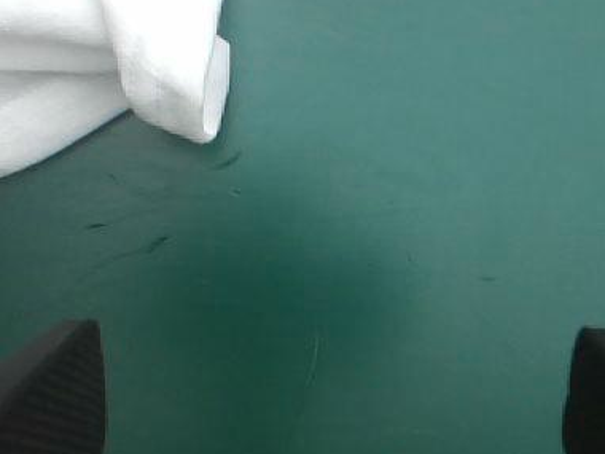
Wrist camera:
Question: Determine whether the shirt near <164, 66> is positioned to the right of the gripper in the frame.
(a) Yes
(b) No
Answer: b

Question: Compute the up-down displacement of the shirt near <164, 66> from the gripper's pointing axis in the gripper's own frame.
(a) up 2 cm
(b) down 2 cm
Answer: a

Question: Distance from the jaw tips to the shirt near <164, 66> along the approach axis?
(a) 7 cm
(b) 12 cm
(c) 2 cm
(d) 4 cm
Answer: b

